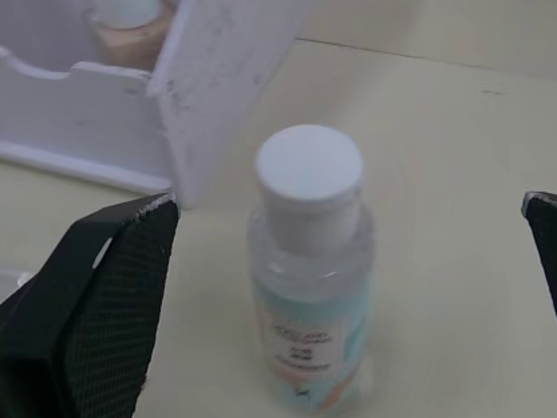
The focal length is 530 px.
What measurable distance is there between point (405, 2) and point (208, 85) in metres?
0.194

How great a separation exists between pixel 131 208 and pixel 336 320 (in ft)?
0.229

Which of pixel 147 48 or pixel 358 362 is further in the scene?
pixel 147 48

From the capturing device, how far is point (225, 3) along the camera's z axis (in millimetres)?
218

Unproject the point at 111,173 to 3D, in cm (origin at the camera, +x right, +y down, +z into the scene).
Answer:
(-7.5, -1.6, 24.0)

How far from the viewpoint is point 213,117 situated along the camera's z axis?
23.5 cm

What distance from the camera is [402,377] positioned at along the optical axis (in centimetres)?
18.2

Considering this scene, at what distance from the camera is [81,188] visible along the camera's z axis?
0.817 feet

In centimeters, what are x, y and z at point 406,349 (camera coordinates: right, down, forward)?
(4.5, 4.9, 18.7)

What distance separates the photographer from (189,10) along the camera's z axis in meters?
0.194

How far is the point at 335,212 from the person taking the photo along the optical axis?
11.2cm

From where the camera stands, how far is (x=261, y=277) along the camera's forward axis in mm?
133

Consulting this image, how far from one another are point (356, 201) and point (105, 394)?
64 millimetres

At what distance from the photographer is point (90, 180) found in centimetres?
25.2

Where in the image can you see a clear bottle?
(309,271)

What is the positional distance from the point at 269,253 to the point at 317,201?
2.4 centimetres

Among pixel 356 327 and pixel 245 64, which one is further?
pixel 245 64

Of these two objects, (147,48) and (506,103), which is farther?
(506,103)
